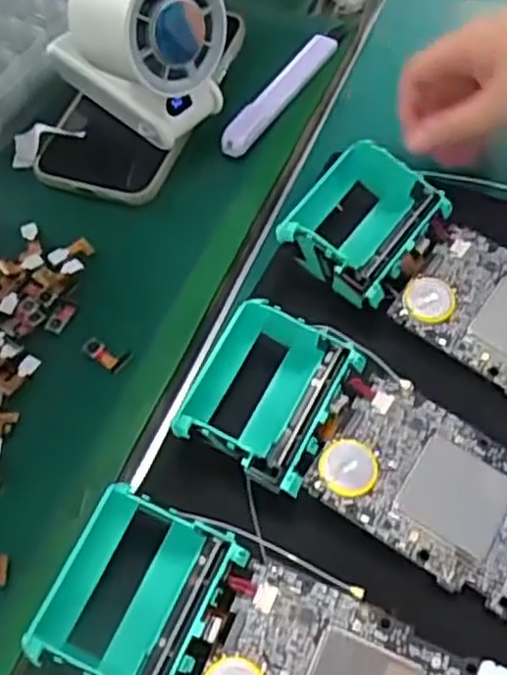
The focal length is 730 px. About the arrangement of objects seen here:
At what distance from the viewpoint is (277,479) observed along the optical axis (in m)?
0.301

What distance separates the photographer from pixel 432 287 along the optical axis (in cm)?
35.3

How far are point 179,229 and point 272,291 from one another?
0.204 feet

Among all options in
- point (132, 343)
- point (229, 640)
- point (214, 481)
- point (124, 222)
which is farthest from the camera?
point (124, 222)

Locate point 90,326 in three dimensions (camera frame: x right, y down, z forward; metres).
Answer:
(-0.081, -0.005, 0.367)

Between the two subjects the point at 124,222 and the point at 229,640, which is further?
the point at 124,222

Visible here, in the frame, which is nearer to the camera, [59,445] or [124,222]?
[59,445]

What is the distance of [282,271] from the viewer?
0.383 meters

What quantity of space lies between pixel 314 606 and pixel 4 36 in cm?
38.1

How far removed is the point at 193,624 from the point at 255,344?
13.3 centimetres

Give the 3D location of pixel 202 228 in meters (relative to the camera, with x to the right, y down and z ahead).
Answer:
(-0.027, -0.058, 0.392)

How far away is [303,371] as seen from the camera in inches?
13.44

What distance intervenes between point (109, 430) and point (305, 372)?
0.311ft

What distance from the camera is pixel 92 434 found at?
338mm

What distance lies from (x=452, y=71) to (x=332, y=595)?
26.3 cm

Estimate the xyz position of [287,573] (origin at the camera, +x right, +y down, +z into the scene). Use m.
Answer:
(0.014, 0.094, 0.291)

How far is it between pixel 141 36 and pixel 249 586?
255 millimetres

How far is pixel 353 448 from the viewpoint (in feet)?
1.015

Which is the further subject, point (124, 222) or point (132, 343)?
point (124, 222)

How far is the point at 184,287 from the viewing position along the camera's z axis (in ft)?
1.223

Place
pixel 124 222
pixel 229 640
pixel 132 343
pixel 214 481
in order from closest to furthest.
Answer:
1. pixel 229 640
2. pixel 214 481
3. pixel 132 343
4. pixel 124 222

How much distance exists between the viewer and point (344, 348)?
319 mm

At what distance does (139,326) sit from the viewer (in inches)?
14.28
